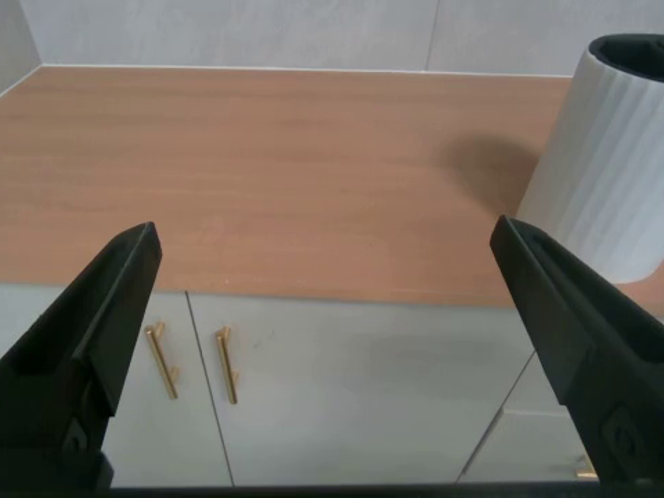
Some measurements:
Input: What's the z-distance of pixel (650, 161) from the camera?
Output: 38.8 cm
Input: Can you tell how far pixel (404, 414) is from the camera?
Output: 65.7 cm
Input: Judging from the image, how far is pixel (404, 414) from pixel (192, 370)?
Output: 30.8 cm
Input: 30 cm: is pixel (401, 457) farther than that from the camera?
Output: yes
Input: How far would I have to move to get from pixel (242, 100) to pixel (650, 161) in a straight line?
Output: 60.4 cm
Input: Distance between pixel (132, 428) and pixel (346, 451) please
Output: 37.2 cm
